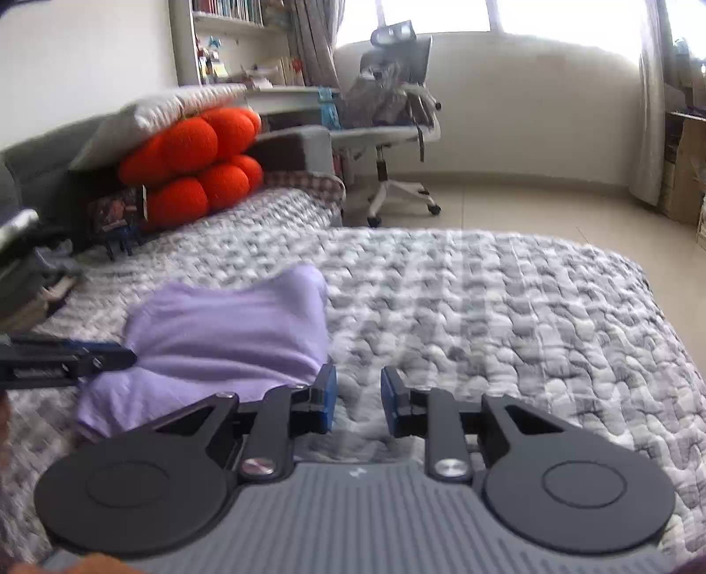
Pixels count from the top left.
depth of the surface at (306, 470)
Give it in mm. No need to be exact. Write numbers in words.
Fifty-five millimetres
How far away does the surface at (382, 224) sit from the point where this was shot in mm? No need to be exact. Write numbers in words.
One thousand five hundred seventy-eight millimetres
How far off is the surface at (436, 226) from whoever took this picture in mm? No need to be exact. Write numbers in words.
One thousand five hundred five millimetres
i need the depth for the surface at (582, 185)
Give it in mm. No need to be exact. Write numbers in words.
One thousand seven hundred eighty-four millimetres
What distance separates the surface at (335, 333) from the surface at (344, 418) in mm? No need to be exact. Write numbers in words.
Seventy-eight millimetres
